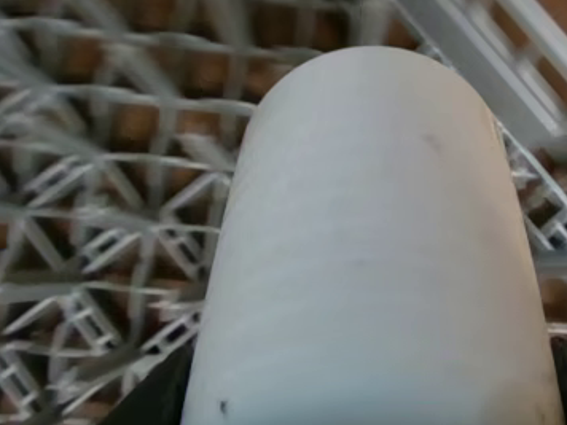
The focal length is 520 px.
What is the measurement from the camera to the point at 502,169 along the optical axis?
0.342 feet

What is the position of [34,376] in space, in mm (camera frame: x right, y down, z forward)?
(-137, 91, 312)

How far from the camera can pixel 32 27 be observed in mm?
333

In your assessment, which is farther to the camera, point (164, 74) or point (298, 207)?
point (164, 74)

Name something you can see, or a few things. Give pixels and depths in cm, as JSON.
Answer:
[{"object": "cream cup", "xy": [371, 236], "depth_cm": 8.1}, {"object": "grey rack", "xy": [13, 236], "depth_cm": 32.5}]

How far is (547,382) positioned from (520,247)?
26 mm

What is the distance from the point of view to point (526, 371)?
74 mm

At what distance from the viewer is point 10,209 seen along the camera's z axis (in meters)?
0.323

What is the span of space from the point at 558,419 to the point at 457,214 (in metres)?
0.036

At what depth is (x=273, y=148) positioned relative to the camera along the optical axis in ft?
0.343

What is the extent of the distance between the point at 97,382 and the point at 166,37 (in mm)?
208

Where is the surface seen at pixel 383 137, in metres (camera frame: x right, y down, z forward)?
(0.019, -0.014, 0.094)

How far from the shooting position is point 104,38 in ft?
1.092

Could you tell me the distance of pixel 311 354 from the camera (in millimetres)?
72

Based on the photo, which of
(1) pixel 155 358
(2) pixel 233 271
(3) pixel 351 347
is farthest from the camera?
(1) pixel 155 358

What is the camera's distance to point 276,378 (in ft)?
0.236

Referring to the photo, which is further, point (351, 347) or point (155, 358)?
point (155, 358)
